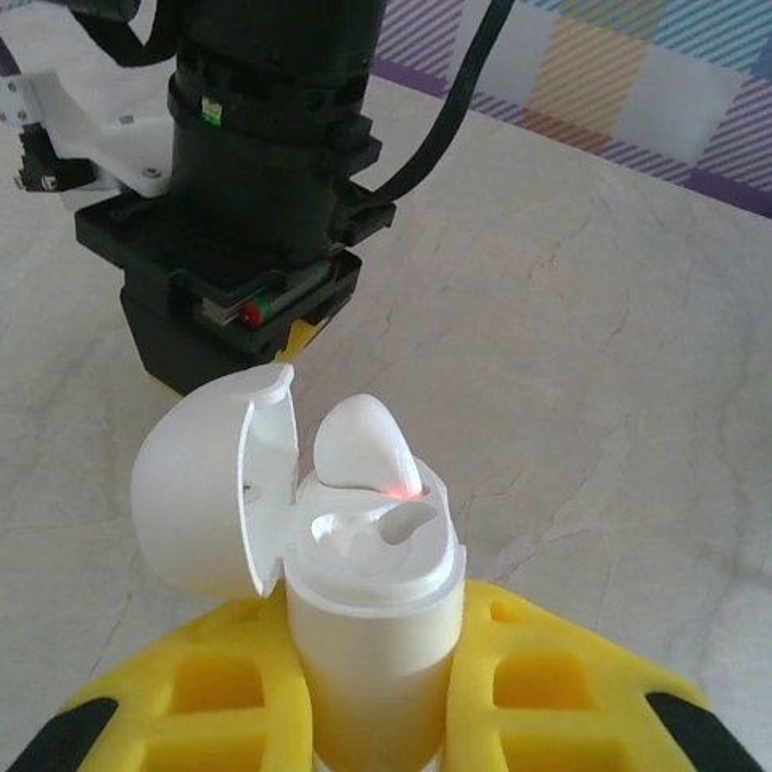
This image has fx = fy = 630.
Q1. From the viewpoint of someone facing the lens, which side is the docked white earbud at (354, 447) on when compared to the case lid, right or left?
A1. Left

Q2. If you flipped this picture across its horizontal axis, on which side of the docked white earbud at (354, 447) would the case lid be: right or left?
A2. Left

